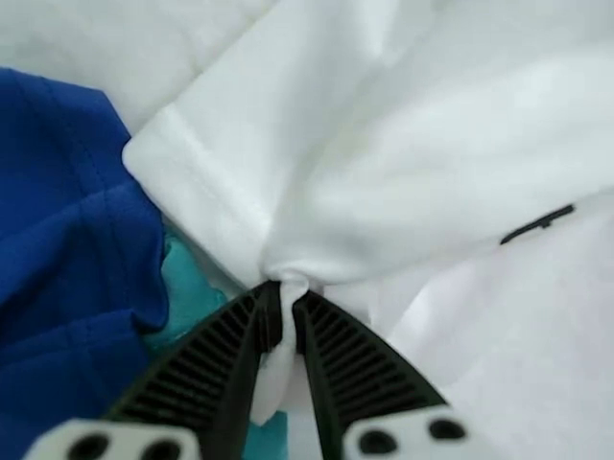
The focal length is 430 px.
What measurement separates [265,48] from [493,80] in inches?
2.36

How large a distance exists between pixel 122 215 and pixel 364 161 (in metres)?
0.069

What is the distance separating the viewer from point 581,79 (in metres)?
0.109

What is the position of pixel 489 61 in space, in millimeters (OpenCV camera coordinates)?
(47, -43, 111)

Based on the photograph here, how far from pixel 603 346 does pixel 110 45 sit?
0.162 metres

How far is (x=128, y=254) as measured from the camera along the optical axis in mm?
123

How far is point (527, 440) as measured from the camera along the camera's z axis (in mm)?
129

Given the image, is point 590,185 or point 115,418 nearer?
point 115,418

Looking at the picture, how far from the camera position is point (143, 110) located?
125 millimetres

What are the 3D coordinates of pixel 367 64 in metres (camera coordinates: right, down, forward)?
(0.017, -0.044, 0.117)

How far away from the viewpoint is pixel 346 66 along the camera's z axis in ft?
0.384

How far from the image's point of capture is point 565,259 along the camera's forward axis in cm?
11.7

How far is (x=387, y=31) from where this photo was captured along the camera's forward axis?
0.114m

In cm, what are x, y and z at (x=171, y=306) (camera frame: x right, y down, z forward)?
(-3.9, 2.2, 12.4)

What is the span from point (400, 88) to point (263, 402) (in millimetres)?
97

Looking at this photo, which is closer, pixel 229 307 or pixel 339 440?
pixel 339 440

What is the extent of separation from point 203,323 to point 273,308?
2.1 centimetres

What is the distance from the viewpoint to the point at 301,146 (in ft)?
0.401

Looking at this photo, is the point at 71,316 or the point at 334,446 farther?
the point at 71,316

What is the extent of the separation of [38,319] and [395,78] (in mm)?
122

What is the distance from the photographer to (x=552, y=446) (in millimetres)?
128
